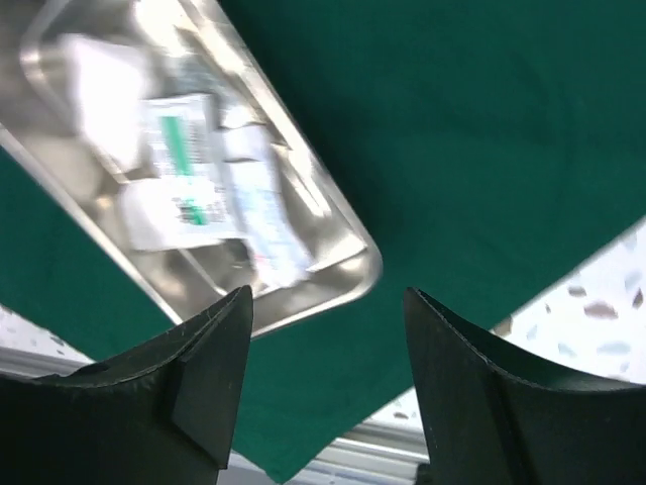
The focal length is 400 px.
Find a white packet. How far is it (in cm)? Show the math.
Location: (111, 80)
Endpoints: (102, 41), (124, 172)
Size in the image = sqrt((124 - 102)^2 + (172 - 41)^2) = 133 px
Real size ≈ 7.9 cm
Depth = focal length * real size / size in the image = 400 * 7.9 / 133 = 23.8 cm
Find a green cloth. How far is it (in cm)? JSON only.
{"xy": [476, 125], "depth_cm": 21.6}
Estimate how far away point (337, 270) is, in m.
0.271
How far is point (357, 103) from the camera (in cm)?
22.2
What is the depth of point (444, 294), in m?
0.279
